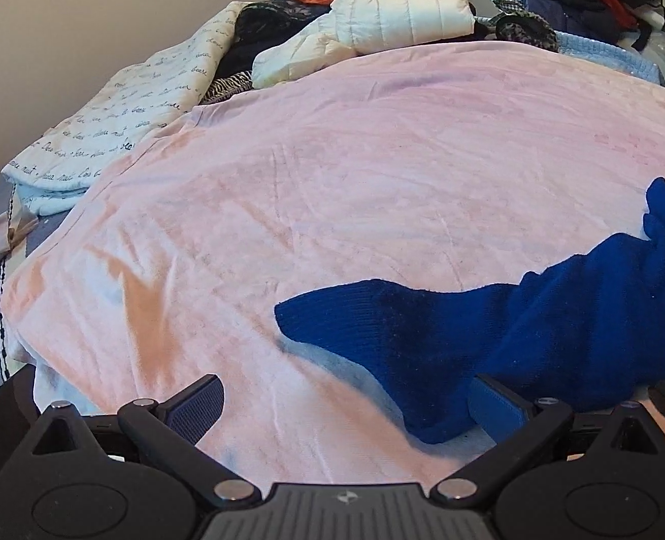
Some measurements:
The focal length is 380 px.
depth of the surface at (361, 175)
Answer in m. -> Maybe 0.308 m.
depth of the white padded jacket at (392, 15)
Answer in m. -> Maybe 0.619 m.
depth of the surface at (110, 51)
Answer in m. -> Maybe 1.362 m.
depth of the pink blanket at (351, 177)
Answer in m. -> Maybe 0.308 m.
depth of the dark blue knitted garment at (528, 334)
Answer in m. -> Maybe 0.171 m.
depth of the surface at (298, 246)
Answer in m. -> Maybe 0.258 m.
